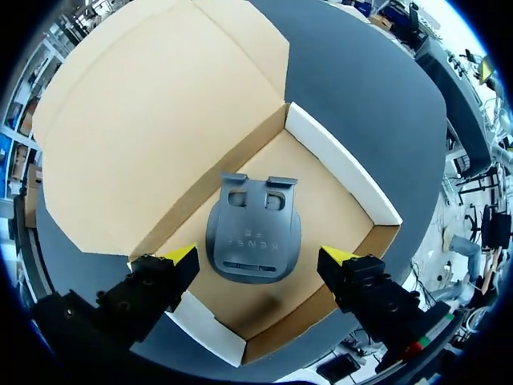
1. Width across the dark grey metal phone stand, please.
80 millimetres
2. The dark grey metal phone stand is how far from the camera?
120 millimetres
